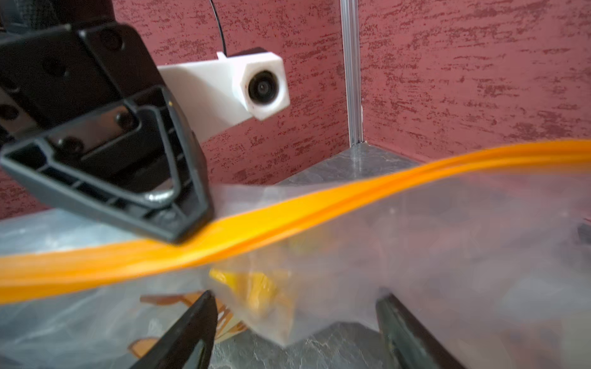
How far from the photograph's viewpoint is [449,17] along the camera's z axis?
1.315 feet

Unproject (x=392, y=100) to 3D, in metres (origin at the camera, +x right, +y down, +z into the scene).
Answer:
(0.267, -0.215, 0.582)

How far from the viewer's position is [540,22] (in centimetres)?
30.9

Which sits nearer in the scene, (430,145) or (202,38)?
(202,38)

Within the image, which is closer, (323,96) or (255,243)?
(255,243)

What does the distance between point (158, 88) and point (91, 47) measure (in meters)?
0.026

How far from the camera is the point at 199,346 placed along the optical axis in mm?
83

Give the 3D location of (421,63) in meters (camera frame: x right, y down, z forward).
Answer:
(0.285, -0.255, 0.478)

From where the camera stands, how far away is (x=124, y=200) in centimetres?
7.1

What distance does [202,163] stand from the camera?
89 millimetres

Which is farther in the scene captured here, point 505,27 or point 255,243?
point 505,27

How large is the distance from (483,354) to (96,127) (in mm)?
376

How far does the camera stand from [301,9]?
52.3 cm

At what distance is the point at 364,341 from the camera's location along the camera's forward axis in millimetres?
265

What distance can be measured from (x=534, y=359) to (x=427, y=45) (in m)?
0.505

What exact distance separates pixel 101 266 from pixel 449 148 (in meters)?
0.612

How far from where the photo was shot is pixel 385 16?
1.666 ft

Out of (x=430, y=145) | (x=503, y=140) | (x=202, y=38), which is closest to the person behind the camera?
(x=503, y=140)

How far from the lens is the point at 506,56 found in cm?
35.4

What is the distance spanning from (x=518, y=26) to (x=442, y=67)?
0.122 meters

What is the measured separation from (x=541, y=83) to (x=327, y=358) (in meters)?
0.494

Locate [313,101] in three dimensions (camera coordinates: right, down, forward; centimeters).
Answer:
(5.3, -23.4, 63.5)

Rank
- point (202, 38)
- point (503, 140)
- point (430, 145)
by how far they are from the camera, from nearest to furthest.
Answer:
1. point (503, 140)
2. point (202, 38)
3. point (430, 145)
